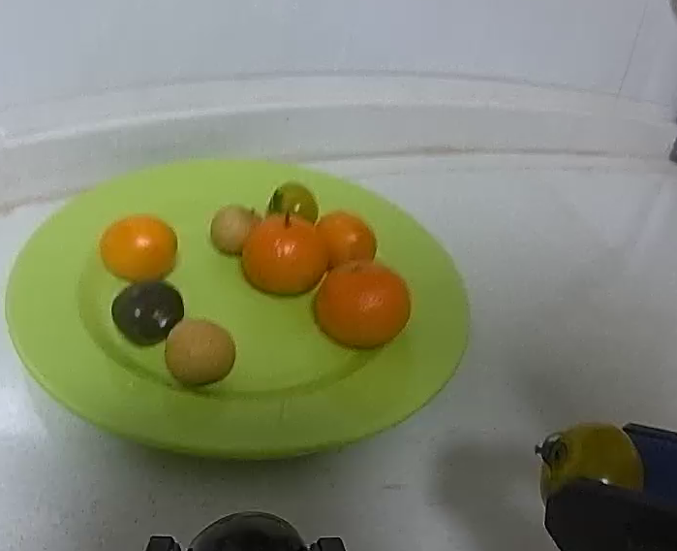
What is the direct line distance between the spot at (350, 319) and the spot at (114, 519)?
a. 0.027 m b. 0.058 m c. 0.124 m
c
Need depth of the spot at (350, 319) from the camera.
a. 0.366 m b. 0.249 m c. 0.170 m
b
Would you say the spot at (80, 485) or the spot at (392, 330) is farther from the camera?
a. the spot at (392, 330) b. the spot at (80, 485)
a
Find the distance between the spot at (369, 480) and the camera.
a. 0.924 m b. 0.447 m c. 0.105 m d. 0.216 m
d
In terms of distance from the camera, does the spot at (114, 519) exceed the spot at (386, 87)?
a. No b. Yes
a
Tell me the distance from the camera to the spot at (147, 317).
a. 0.233 m b. 0.448 m
a
For the log: distance between the spot at (392, 330) and the spot at (369, 480)?
a. 0.067 m b. 0.033 m
a
I want to know how far the spot at (147, 317) is from the spot at (386, 87).
a. 0.276 m b. 0.127 m
a
